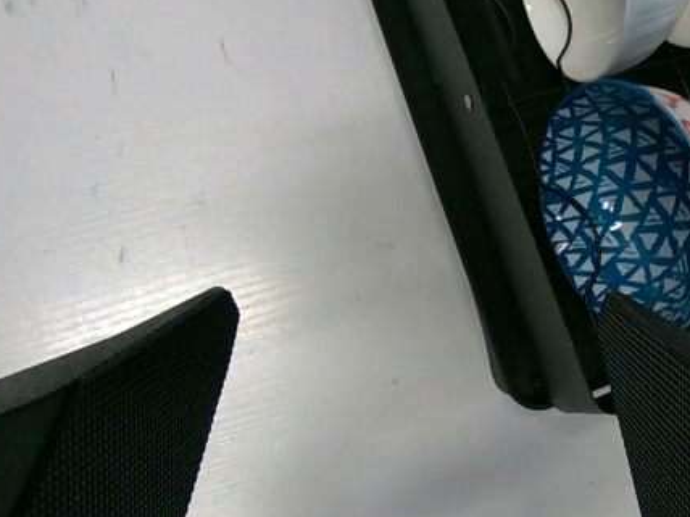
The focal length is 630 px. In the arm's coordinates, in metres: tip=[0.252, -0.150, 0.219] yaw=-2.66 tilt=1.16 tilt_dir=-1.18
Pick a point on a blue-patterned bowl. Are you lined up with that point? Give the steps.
Blue-patterned bowl: pixel (627, 198)
Where the gripper would land, going straight down: (356, 358)
Error right in the picture ≈ 0.133 m
Error up in the picture ≈ 0.080 m
Picture right, in the arm's axes = (cos(yaw), sin(yaw)) = (cos(-2.66), sin(-2.66)) = (-0.886, -0.463)
Picture up, in the arm's axes = (-sin(yaw), cos(yaw)) = (0.463, -0.886)
Move = error right × picture right + error up × picture up = 0.133 × (-0.886, -0.463) + 0.080 × (0.463, -0.886) = (-0.081, -0.132) m
Goal = tip + move = (0.252, -0.150) + (-0.081, -0.132) = (0.171, -0.282) m
Distance to move = √((-0.081)² + (-0.132)²) = 0.155 m
Lined up (within 0.02 m)? 0.155 ≥ 0.02, so no
